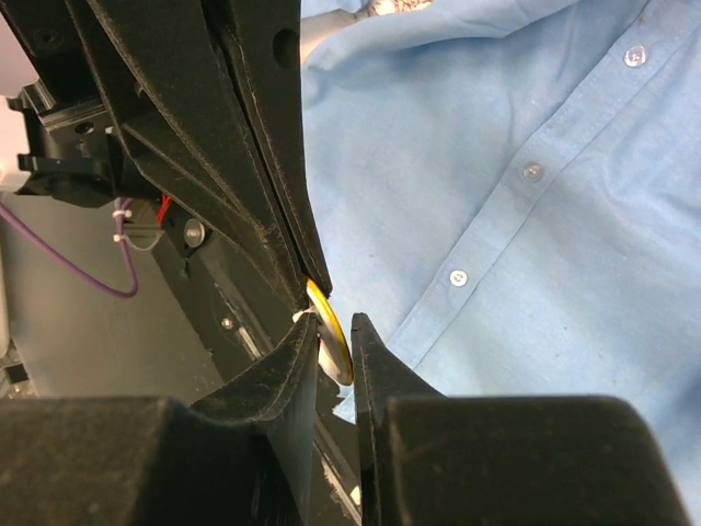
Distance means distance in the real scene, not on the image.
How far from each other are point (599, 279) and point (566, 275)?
0.019m

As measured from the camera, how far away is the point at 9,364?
681 mm

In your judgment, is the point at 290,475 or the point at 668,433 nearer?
the point at 290,475

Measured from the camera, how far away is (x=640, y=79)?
9.68 inches

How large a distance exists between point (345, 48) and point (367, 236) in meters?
0.140

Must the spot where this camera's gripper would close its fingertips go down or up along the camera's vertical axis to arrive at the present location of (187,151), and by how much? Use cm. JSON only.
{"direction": "up", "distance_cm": 5.4}

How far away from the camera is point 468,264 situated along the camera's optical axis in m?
0.301

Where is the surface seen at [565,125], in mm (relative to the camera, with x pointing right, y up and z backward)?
(130, 86, -261)

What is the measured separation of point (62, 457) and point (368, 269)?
32.0 cm

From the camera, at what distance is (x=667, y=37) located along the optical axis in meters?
0.239

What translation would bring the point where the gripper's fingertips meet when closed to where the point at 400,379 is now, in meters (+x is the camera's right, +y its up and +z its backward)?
(0.015, -0.003, 0.063)

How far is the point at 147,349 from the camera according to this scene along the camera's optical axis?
0.509 m

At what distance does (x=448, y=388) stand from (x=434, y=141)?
0.182m

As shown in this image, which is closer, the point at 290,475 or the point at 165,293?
the point at 290,475

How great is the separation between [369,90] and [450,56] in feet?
0.218

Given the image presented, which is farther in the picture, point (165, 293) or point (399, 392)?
point (165, 293)

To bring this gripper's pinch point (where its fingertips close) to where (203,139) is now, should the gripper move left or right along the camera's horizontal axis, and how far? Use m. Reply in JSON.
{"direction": "left", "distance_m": 0.030}

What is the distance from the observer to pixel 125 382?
1.765ft

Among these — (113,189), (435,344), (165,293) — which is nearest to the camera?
(435,344)

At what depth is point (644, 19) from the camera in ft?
0.797

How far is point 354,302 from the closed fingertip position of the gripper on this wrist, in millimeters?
210

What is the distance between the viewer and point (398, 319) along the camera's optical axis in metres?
0.336

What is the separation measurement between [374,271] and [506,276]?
103mm

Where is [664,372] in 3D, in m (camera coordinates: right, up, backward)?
(0.185, -0.063, -0.252)

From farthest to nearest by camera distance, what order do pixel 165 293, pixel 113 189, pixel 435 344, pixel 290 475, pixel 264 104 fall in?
1. pixel 165 293
2. pixel 113 189
3. pixel 435 344
4. pixel 264 104
5. pixel 290 475

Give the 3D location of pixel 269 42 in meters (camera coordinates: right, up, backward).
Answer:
(-0.020, 0.053, -0.102)

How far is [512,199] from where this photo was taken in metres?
0.281
